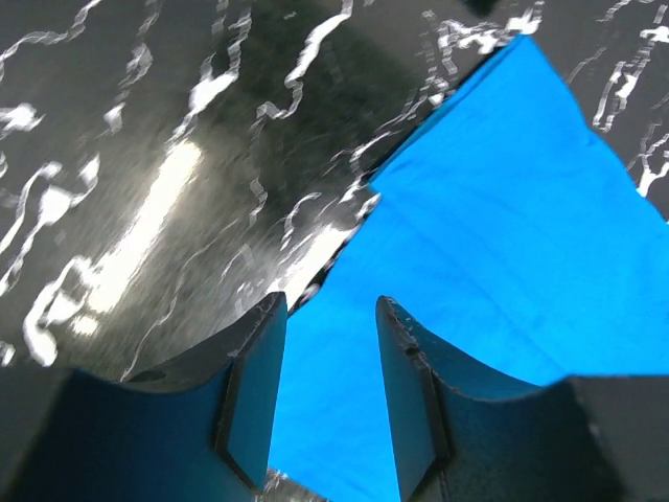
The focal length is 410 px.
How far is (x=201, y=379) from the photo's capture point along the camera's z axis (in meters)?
0.074

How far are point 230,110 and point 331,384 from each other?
0.629ft

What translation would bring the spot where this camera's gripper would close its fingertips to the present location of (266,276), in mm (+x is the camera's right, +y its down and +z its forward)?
(-43, -5, 112)

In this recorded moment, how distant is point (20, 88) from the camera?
213 mm

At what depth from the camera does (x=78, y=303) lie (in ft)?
0.801

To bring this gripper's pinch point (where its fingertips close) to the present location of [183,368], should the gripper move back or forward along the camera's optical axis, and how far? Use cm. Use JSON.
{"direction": "back", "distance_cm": 6.9}

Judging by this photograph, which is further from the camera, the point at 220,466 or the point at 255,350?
the point at 255,350

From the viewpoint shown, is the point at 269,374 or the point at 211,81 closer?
the point at 269,374

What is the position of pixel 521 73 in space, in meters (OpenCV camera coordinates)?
(0.117, -0.115, 0.255)

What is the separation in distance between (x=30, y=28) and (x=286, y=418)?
27.5 centimetres

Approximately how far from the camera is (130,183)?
9.21 inches

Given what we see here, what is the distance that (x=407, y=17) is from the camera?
240 millimetres

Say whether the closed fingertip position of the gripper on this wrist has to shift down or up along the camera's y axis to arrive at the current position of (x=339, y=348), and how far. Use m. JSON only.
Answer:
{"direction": "down", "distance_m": 0.046}

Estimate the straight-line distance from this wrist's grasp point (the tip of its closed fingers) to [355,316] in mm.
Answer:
131

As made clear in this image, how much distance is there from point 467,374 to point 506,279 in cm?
23.2

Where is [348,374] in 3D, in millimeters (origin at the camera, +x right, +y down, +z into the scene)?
(9, 85, 288)

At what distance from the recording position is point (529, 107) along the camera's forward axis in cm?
26.1

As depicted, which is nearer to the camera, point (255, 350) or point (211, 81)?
point (255, 350)

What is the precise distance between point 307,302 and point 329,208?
0.063 meters

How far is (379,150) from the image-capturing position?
256 mm

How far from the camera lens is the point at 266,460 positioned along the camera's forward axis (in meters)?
0.110

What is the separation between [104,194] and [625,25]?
0.347 meters

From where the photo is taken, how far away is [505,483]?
1.74 inches

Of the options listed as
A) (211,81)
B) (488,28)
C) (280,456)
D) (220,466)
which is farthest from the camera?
(280,456)

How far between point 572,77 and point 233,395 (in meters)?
0.299

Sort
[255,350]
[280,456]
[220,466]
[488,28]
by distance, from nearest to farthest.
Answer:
[220,466]
[255,350]
[488,28]
[280,456]

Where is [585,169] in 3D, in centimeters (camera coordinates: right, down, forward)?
(17.3, -5.9, 28.0)
